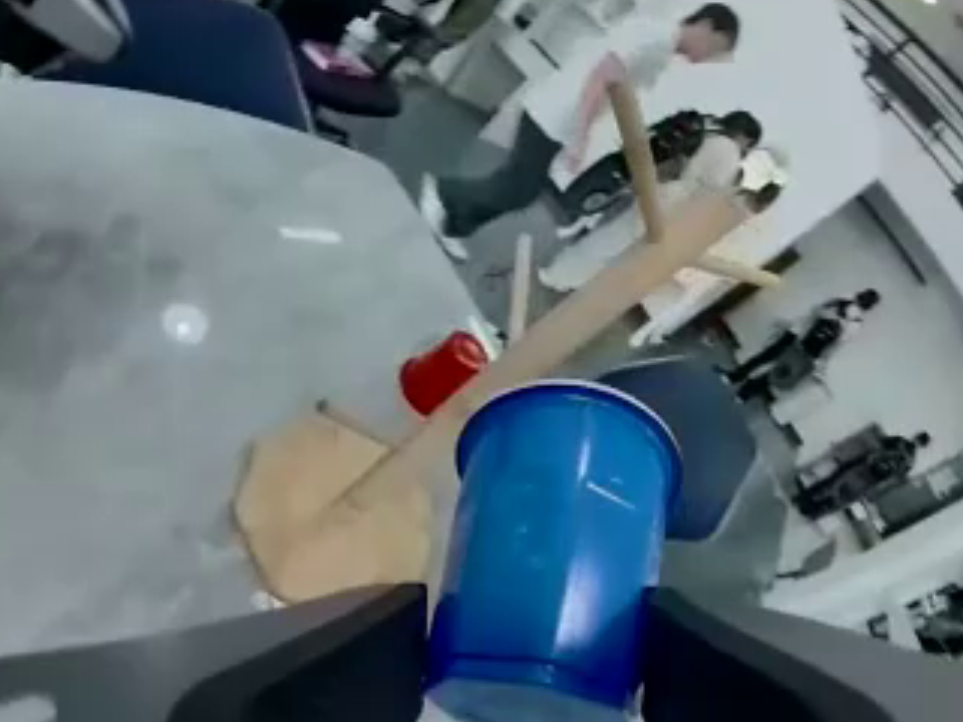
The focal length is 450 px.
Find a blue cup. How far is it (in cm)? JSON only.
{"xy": [546, 552], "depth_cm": 9.4}
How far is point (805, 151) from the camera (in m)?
2.68
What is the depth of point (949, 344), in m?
3.87
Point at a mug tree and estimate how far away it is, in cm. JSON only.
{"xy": [329, 509], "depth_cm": 31.7}
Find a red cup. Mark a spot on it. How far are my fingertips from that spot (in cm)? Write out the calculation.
Where the fingertips would meet: at (511, 581), depth: about 10.7 cm
Red cup: at (446, 368), depth: about 42.9 cm
Ahead = object depth - fingertip depth = 42.9 - 10.7 = 32.2 cm
Right of the fingertips: about -8.2 cm
Down from the fingertips: about -5.2 cm
Straight-line distance = sqrt(ahead^2 + right^2 + down^2) = sqrt(32.2^2 + (-8.2)^2 + (-5.2)^2) = 33.6 cm
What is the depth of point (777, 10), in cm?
254.3
